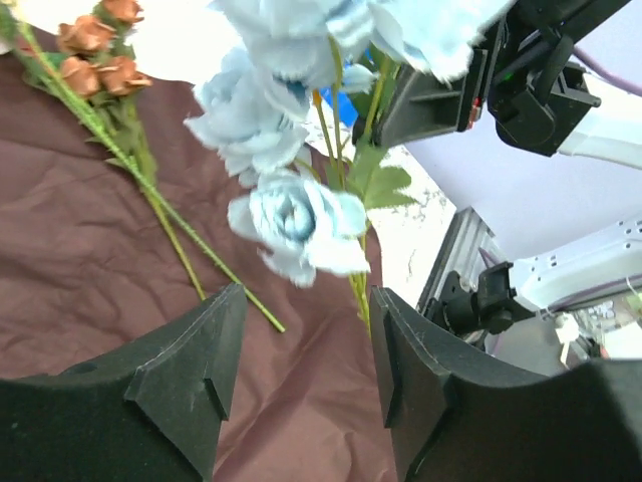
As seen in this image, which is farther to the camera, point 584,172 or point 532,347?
point 532,347

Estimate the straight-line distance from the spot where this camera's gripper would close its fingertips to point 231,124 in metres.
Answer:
0.097

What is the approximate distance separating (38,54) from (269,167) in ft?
1.140

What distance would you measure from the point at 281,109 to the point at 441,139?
0.698 m

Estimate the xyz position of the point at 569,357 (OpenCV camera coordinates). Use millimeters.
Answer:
(557, 255, 885)

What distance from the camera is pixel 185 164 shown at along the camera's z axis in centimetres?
47.9

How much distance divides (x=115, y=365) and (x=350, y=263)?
0.465 ft

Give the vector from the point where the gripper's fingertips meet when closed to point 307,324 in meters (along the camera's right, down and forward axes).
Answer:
(-0.015, 0.081, 0.348)

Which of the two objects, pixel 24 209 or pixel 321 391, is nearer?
pixel 24 209

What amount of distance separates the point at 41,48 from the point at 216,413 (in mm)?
493

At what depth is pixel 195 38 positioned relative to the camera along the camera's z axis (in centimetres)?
57.3

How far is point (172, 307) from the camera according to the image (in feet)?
1.324

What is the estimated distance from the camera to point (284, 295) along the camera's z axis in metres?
0.494

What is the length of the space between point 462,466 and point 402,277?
60.1cm

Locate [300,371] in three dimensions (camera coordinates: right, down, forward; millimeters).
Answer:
(-28, 147, 462)

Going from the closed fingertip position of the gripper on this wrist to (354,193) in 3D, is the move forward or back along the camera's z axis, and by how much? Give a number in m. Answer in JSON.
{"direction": "forward", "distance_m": 0.068}

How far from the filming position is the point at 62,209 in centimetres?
37.6

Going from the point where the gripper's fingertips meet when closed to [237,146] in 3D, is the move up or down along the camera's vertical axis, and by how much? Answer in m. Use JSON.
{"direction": "up", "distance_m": 0.069}

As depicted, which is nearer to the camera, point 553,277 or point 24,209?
point 24,209

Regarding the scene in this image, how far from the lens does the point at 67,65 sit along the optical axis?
393 mm

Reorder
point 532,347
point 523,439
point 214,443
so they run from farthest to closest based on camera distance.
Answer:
point 532,347
point 214,443
point 523,439

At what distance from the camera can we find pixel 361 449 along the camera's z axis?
0.449 metres

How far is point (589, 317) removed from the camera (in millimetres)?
989

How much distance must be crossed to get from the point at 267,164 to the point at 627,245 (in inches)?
17.51

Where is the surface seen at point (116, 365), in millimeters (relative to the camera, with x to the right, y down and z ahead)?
(-39, 22, 73)

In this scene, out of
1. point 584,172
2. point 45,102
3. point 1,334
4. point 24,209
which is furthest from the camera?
point 584,172

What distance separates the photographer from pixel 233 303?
0.128 meters
